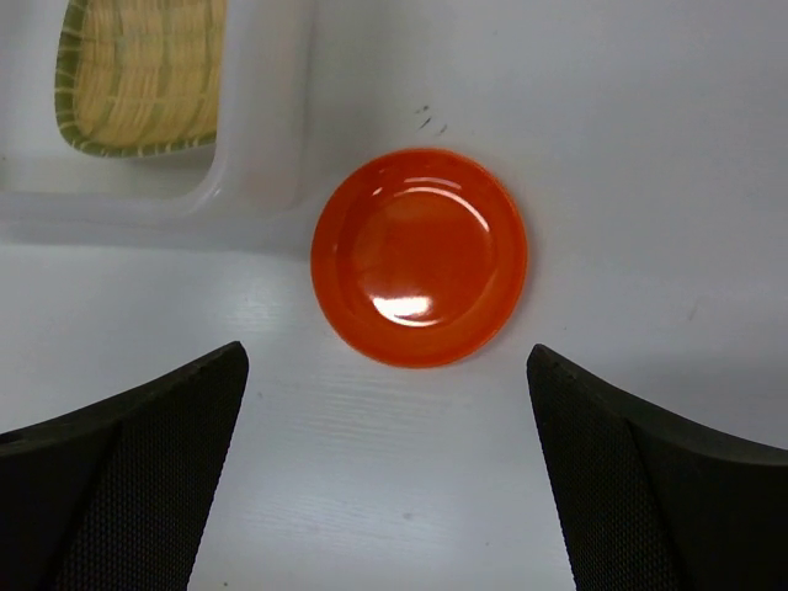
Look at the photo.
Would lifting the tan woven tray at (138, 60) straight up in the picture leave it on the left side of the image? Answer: yes
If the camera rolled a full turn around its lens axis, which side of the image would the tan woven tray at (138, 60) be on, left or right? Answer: left
